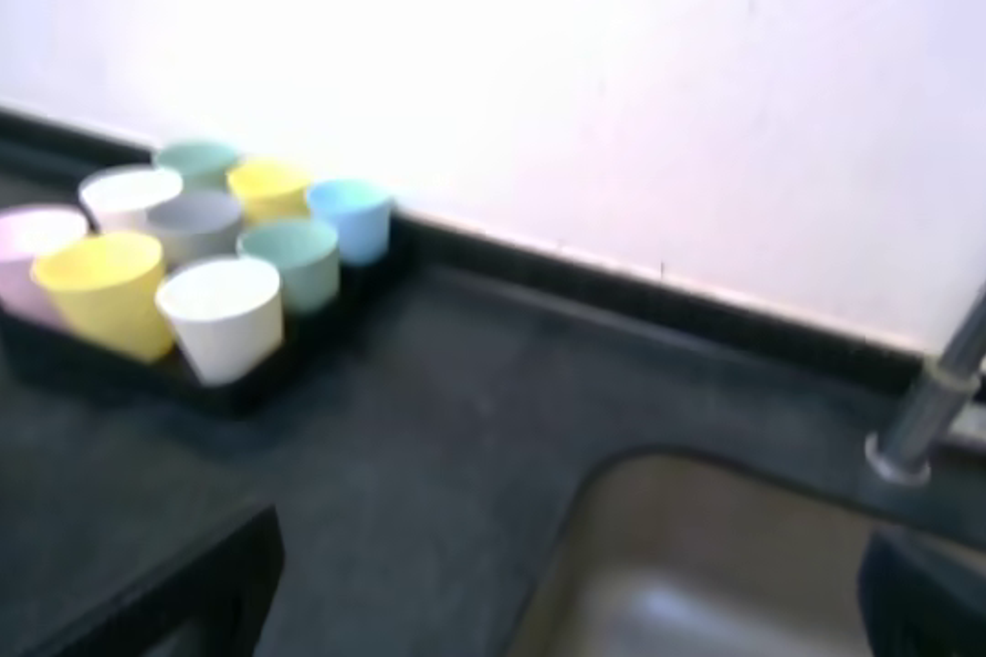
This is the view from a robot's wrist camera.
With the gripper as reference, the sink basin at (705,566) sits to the right.
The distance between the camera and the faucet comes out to 42.2 centimetres.
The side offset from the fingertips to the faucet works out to 25.8 centimetres right.
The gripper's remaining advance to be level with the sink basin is 23.6 centimetres.
